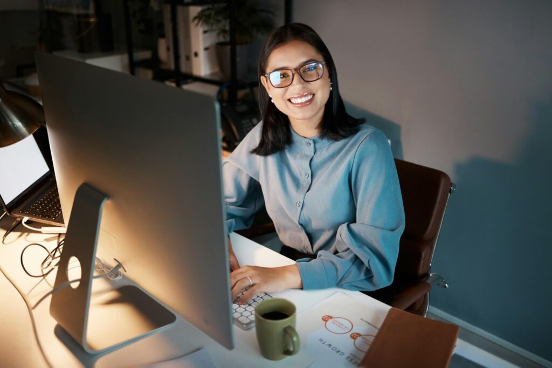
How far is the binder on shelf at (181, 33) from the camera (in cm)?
263.9
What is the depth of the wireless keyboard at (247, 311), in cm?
106.5
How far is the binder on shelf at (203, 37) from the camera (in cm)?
259.8
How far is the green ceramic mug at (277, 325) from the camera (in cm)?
90.3
